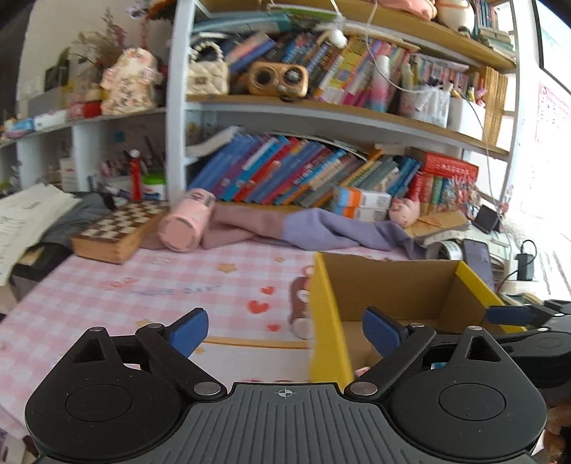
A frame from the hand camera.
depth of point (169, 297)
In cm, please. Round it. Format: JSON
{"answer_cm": 40}
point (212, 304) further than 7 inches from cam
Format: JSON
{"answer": true}
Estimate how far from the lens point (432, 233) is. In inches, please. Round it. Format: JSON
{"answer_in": 23}
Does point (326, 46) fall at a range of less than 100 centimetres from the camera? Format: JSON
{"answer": true}
